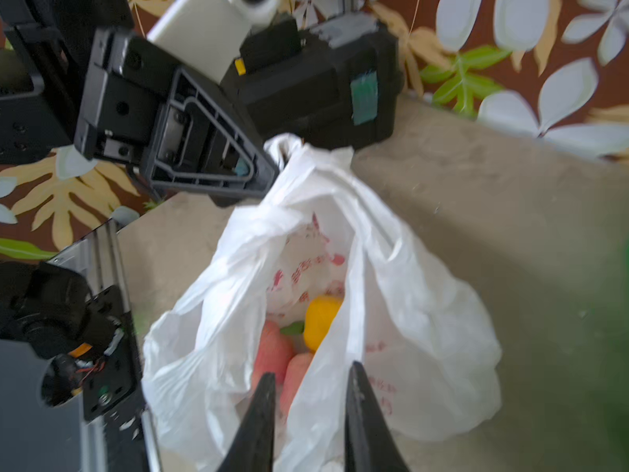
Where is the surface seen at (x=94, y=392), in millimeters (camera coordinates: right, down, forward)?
(-307, 204, 342)

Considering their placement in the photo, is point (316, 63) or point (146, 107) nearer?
point (146, 107)

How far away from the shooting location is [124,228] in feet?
1.830

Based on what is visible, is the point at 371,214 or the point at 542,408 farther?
the point at 542,408

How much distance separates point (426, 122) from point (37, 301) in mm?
691

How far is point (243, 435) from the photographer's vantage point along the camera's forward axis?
6.2 cm

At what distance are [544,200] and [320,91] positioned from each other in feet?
1.198

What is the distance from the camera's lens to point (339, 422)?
0.074 m

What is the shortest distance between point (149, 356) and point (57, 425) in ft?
1.308

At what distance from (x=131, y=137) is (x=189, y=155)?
0.032 meters

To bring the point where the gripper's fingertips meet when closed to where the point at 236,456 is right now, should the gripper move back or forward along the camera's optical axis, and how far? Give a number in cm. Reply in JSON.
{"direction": "back", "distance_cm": 3.8}

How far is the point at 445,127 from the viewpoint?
0.553m

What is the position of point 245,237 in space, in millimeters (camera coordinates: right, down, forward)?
(-30, 1, 109)

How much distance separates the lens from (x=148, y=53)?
12.5cm

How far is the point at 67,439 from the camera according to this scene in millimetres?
317

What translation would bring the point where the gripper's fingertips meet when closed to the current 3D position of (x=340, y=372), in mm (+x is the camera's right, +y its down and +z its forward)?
(18, -3, 6)

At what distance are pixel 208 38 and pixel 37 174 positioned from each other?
55.2 centimetres

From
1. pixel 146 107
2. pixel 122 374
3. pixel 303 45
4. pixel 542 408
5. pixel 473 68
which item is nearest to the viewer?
pixel 146 107

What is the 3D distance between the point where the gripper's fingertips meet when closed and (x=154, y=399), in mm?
59

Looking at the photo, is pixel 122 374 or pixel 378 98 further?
pixel 378 98

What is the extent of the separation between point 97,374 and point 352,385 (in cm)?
45.2

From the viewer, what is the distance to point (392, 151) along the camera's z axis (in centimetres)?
53.9

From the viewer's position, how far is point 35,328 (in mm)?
276

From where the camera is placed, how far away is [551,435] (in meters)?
0.263

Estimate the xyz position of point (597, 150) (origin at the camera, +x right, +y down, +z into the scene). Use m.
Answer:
(0.449, -0.127, 0.466)

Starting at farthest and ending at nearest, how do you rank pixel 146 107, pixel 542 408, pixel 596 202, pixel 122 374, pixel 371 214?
pixel 596 202 > pixel 122 374 > pixel 542 408 > pixel 146 107 > pixel 371 214

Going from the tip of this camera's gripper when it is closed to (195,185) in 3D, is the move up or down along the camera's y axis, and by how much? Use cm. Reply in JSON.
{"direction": "up", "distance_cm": 7.7}
